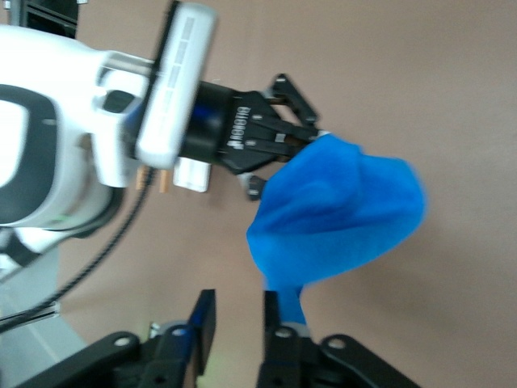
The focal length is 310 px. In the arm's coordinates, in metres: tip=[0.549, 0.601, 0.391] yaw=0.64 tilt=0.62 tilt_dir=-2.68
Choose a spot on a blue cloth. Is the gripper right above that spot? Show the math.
Blue cloth: at (338, 206)
Where the gripper would land: (397, 228)
Gap right in the picture ≈ 0.034 m (measured in the arm's xy plane; from this camera angle, the point appears left of the landing spot)
Gap up in the picture ≈ 0.052 m
Picture right, in the arm's axes = (cos(yaw), sin(yaw)) = (cos(0.64), sin(0.64)) = (0.802, 0.597)
Picture up, in the arm's axes = (-sin(yaw), cos(yaw)) = (-0.597, 0.802)
Move = gap right × picture right + gap up × picture up = 0.034 × (0.802, 0.597) + 0.052 × (-0.597, 0.802) = (-0.004, 0.062) m
Goal = tip + move = (0.549, 0.601) + (-0.004, 0.062) = (0.545, 0.663) m
Length of the move = √((-0.004)² + 0.062²) = 0.062 m
Lined up (within 0.02 m)? 0.062 ≥ 0.02, so no
